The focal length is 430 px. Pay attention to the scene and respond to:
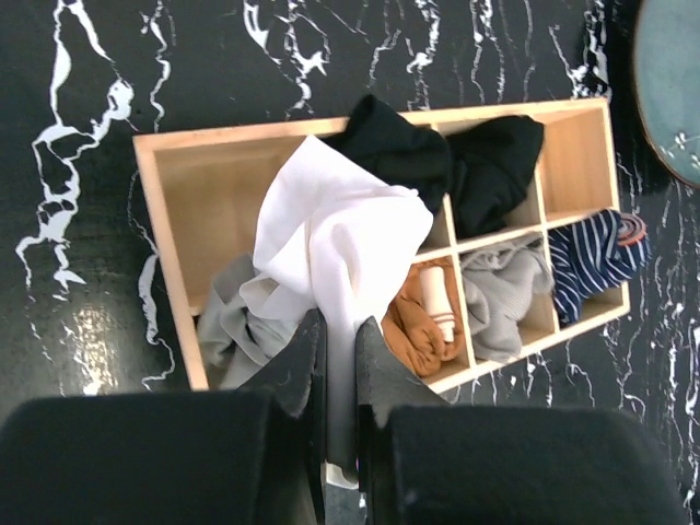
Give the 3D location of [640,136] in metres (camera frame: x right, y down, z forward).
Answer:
(0.275, -0.124, 0.402)

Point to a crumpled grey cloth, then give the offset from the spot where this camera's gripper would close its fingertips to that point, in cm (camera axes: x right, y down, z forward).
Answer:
[233,322], offset (-5.6, 0.8, 5.8)

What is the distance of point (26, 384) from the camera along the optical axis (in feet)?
0.679

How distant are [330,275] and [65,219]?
0.525 feet

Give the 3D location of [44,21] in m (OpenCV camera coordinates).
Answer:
(-0.149, -0.119, 0.205)

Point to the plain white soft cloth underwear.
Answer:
(335, 229)

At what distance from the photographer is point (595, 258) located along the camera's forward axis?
28.6 centimetres

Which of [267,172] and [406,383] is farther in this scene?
[267,172]

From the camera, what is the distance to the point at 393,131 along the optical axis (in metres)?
0.218

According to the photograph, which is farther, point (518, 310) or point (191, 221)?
point (518, 310)

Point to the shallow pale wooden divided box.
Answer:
(165,181)

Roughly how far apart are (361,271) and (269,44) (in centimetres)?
18.5

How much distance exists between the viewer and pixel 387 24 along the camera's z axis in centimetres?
28.4

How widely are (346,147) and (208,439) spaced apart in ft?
0.631

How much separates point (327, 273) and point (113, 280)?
0.147 meters

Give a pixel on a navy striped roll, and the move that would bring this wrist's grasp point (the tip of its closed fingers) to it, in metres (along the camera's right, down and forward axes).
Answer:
(596, 253), offset (0.167, -0.028, 0.135)

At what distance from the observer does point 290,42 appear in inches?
10.09

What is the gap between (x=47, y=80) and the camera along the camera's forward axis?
20.6 cm

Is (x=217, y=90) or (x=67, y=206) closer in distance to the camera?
(x=67, y=206)

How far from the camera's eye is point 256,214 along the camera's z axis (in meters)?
0.250

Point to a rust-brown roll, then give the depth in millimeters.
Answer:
(417, 329), 238 millimeters

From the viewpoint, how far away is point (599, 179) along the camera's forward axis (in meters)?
0.311
